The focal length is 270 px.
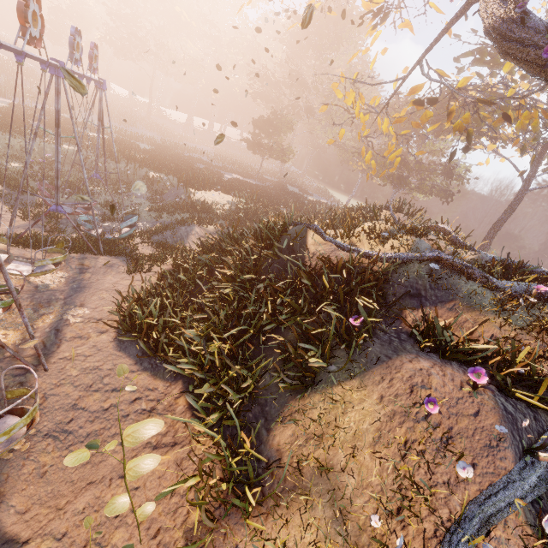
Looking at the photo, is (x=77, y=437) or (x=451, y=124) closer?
(x=77, y=437)

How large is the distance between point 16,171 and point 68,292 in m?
12.8

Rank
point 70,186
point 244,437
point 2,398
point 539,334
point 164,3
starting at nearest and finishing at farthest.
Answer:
point 244,437 → point 2,398 → point 539,334 → point 70,186 → point 164,3

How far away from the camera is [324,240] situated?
8586 mm

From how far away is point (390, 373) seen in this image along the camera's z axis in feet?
18.2

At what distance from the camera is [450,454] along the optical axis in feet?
15.1

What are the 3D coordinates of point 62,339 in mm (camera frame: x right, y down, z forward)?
(-5689, 1758, 7355)

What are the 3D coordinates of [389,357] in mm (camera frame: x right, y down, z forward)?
(2479, 1797, 5898)

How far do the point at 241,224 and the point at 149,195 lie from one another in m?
7.32

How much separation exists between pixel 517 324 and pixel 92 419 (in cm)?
1028

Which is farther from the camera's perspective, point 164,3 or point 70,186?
point 164,3

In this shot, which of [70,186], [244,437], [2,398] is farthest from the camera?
[70,186]

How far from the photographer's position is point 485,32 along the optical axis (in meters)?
7.80

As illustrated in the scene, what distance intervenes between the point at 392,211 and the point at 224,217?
1129 centimetres

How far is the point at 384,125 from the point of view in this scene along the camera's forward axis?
1889 centimetres

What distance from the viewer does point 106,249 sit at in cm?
1117

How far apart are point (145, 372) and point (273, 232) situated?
525 cm

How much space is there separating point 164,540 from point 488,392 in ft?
20.5

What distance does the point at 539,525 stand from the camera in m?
4.09

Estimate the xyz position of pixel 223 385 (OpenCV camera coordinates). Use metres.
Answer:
(-1.08, 2.42, 5.92)

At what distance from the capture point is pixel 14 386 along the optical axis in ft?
19.1

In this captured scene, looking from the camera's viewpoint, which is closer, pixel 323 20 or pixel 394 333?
pixel 394 333

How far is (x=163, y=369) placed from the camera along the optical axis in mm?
7398
